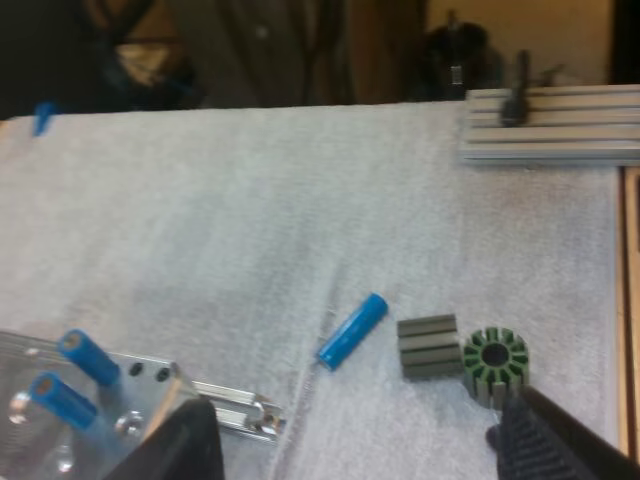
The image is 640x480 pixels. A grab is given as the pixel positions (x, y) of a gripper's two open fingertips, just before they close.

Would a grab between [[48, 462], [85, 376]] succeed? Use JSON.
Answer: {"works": false, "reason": "blocked"}

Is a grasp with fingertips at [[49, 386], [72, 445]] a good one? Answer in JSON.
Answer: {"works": true}

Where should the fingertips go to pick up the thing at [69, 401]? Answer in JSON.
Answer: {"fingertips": [[25, 428], [111, 400]]}

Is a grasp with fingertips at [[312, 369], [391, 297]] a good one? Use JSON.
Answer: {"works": true}

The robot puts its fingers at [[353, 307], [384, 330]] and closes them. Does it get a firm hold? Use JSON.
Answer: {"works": true}

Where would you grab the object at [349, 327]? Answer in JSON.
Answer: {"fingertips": [[336, 320], [373, 349]]}

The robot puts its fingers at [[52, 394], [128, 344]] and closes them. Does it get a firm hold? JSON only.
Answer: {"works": false, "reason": "blocked"}

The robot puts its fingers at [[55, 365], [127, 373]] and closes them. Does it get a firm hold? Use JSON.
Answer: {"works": true}

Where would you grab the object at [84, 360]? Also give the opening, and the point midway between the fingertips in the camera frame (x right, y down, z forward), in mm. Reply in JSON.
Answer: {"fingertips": [[89, 394], [116, 340]], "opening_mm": 41, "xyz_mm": [-151, 76, 404]}

